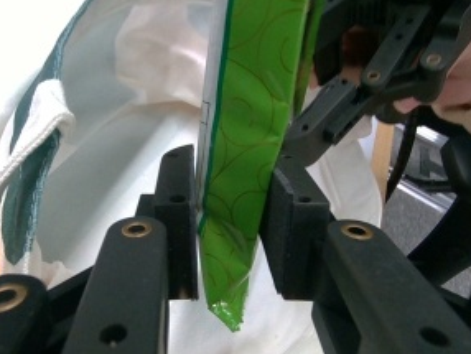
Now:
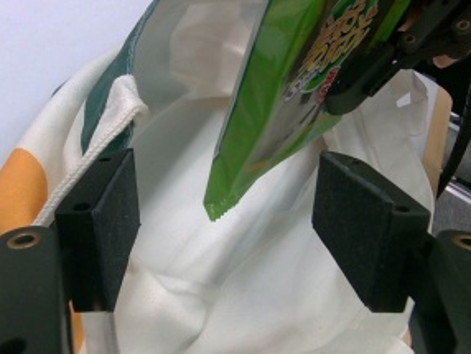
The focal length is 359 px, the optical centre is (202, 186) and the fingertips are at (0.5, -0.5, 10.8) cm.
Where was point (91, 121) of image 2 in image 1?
[17, 130]
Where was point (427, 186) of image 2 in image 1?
[374, 188]
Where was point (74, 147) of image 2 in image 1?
[3, 159]
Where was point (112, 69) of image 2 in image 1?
[42, 74]
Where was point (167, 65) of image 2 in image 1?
[112, 68]
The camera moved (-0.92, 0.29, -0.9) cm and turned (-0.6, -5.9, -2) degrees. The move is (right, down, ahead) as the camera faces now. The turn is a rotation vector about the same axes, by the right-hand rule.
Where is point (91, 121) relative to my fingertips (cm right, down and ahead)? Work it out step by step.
Same point in image 1: (17, 130)
Lens distortion: small
Without the rotation = (17, 130) rotated by (0.6, 5.9, 2) degrees = (63, 123)
Parallax in x = 63 - 91 = -28 px
Pixels from centre = 63 - 202 = -139 px
Depth = (focal length * move right - pixels from centre * move ahead) / parallax = (359 * (-0.92) - (-139) * (-0.9)) / (-28) = (-330.28 - 125.1) / (-28) = -455.38 / (-28) = 16.3 cm
Right of the camera = (x - centre x) * depth / focal length = (91 - 202) * 16.3 / 359 = -5.0 cm
Down from the camera = (y - centre y) * depth / focal length = (121 - 186) * 16.3 / 359 = -3.0 cm
Offset = (right, down, depth) - fingertips = (-5.0, -3.0, 16.3) - (0.5, -0.5, 10.8) = (-5.5, -2.5, 5.5) cm
Between the fingers? no
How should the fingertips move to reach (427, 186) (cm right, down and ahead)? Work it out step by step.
Same point in image 1: (374, 188)
Lens distortion: small
Without the rotation = (374, 188) rotated by (0.6, 5.9, 2) degrees = (422, 191)
Parallax in x = 422 - 427 = -5 px, too small to triangulate
Estimated depth: about 23.4 cm
Right of the camera = (x - centre x) * depth / focal length = (427 - 202) * 23.4 / 359 = 14.7 cm
Down from the camera = (y - centre y) * depth / focal length = (186 - 186) * 23.4 / 359 = 0.0 cm
Offset = (right, down, depth) - fingertips = (14.7, 0.0, 23.4) - (0.5, -0.5, 10.8) = (14.2, 0.5, 12.6) cm
Between the fingers? no
